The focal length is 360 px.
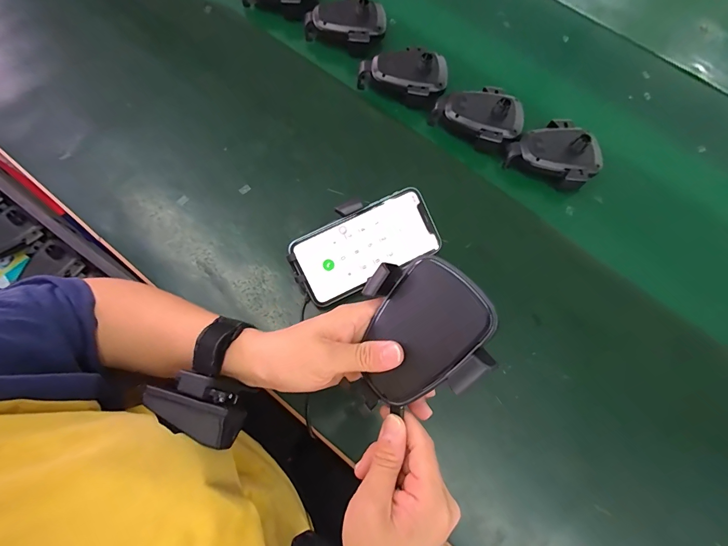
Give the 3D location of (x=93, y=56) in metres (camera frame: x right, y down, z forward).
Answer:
(-0.352, -0.282, 0.464)

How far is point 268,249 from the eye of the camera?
0.403 meters

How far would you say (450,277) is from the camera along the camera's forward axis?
0.806ft

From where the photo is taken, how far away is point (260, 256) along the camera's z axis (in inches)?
15.75

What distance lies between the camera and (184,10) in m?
0.487

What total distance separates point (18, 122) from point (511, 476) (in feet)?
2.223

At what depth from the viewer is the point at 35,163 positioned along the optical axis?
42.7 cm

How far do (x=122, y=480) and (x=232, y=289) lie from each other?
21.1 centimetres

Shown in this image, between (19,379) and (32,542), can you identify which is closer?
(32,542)

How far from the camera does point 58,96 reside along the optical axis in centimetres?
44.6

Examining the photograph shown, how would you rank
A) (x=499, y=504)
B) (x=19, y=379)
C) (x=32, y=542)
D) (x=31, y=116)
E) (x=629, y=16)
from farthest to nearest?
(x=629, y=16), (x=31, y=116), (x=499, y=504), (x=19, y=379), (x=32, y=542)

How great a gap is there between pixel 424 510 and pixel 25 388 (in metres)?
0.249

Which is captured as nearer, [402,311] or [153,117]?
[402,311]

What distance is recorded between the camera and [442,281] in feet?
0.812

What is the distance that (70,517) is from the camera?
17.5 cm

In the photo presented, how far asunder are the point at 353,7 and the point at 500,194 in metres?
0.327

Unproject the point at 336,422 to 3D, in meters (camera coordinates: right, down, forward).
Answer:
(-0.027, 0.148, 0.354)

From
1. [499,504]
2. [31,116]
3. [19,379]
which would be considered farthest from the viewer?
[31,116]

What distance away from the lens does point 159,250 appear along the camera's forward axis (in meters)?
0.392

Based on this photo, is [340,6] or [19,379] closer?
[19,379]

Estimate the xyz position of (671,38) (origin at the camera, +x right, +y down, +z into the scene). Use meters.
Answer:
(0.478, -0.365, 0.555)

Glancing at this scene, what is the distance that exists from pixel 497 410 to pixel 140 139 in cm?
51.6

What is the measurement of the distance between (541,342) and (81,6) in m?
0.727
